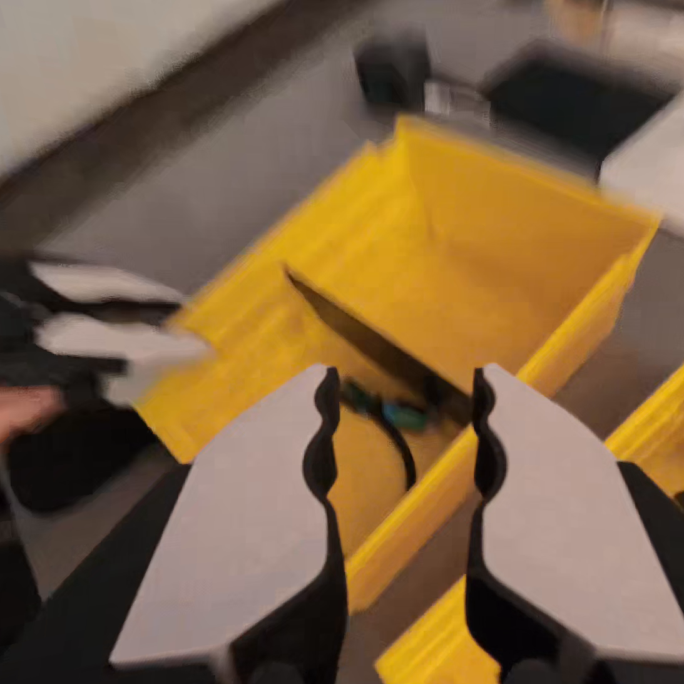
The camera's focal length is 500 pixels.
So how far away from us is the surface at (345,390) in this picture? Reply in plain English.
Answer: Roughly 385mm from the viewpoint.
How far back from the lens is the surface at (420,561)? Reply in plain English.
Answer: Approximately 308mm.
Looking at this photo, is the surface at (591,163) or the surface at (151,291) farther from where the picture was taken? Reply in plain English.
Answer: It would be the surface at (591,163).
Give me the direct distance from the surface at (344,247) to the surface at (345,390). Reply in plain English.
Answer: About 115mm apart.
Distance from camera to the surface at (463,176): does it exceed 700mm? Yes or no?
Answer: No.
